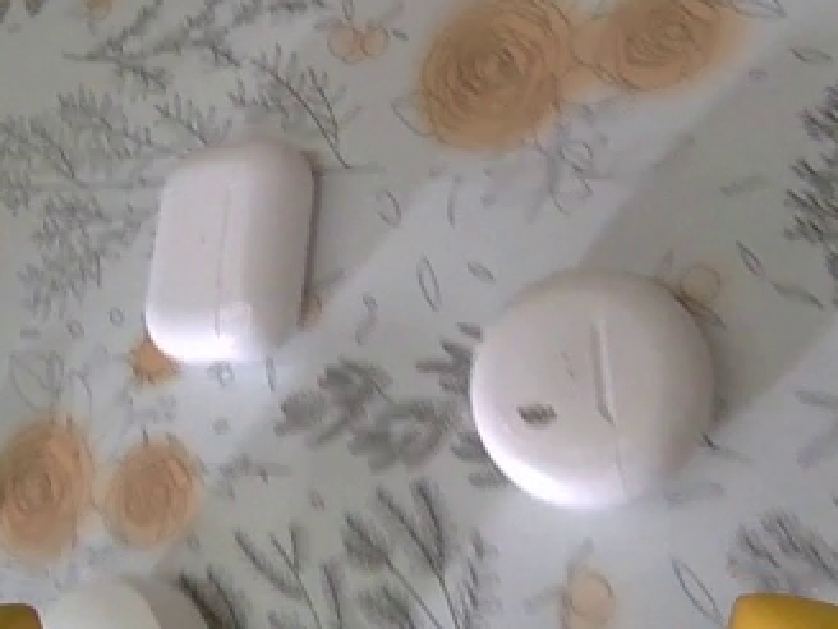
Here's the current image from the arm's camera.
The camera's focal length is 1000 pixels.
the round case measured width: 4.9 cm
